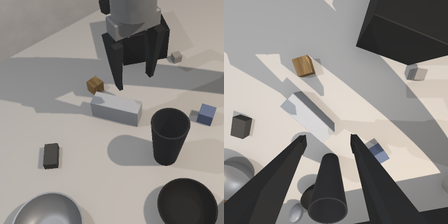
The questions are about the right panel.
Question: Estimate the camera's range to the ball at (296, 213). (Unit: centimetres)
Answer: 28.3 centimetres

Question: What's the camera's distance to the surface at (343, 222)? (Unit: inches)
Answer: 13.8 inches

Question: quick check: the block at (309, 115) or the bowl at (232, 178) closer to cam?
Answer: the block

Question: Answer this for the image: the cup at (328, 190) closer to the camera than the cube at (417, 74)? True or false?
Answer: true

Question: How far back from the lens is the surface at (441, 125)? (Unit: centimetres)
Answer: 24.4 centimetres

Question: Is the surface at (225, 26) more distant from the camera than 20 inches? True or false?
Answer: false

